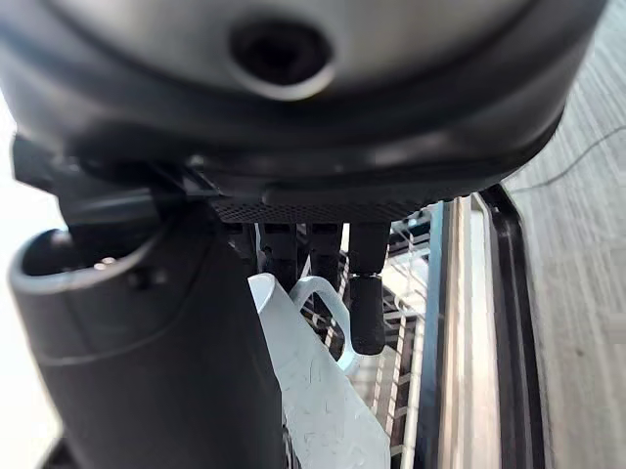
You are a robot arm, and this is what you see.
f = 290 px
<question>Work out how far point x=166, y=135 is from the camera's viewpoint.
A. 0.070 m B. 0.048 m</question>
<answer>B.</answer>
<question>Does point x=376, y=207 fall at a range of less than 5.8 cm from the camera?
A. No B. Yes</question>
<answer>A.</answer>
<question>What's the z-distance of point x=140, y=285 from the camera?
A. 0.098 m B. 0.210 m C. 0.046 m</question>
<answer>C.</answer>
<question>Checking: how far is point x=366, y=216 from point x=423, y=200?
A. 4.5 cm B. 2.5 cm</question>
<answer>B.</answer>
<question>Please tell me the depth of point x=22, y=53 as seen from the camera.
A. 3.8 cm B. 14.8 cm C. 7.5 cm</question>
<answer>A.</answer>
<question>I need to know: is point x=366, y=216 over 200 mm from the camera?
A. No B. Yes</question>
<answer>A.</answer>
